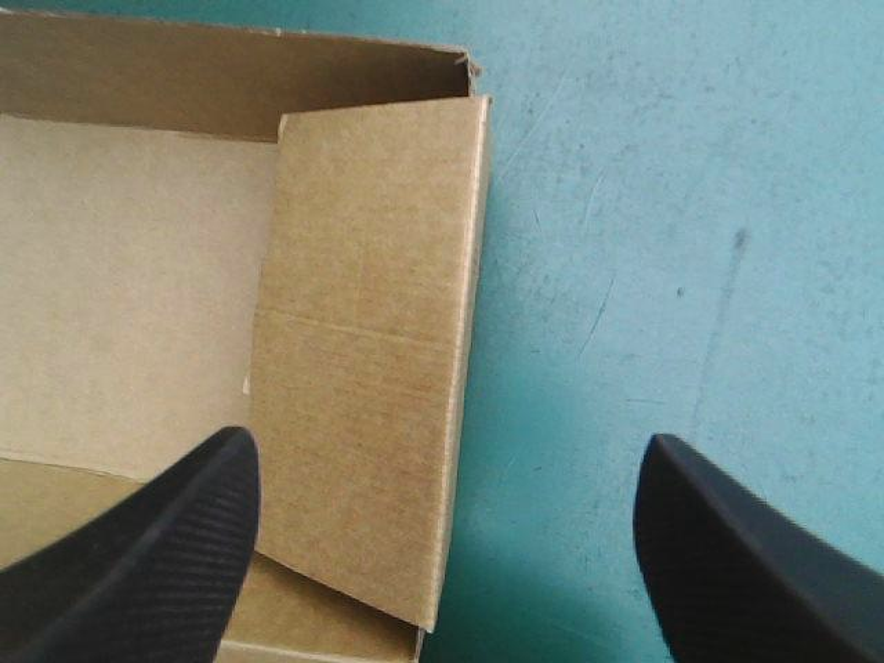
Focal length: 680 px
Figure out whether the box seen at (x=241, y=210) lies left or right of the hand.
Left

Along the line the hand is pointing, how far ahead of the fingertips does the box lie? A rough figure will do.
9 in

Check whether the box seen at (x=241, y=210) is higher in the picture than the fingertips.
Yes

